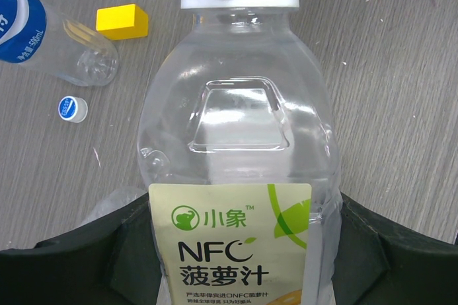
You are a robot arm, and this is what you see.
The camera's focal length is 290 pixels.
Prompt: If someone behind the camera can't find the bluish-white cap seen at column 73, row 105, should I say check to the right or left of the wider bottle seen at column 238, row 150?
Response: left

Prompt: Camera's view: is leftward or rightward the way to push the bluish-white cap seen at column 73, row 105 so it ends up touching the wider bottle seen at column 238, row 150?
Response: rightward

Prompt: Starting at the camera, which would the arm touch after the shorter straight move, the bluish-white cap seen at column 73, row 105 or the wider bottle seen at column 238, row 150?
Response: the wider bottle

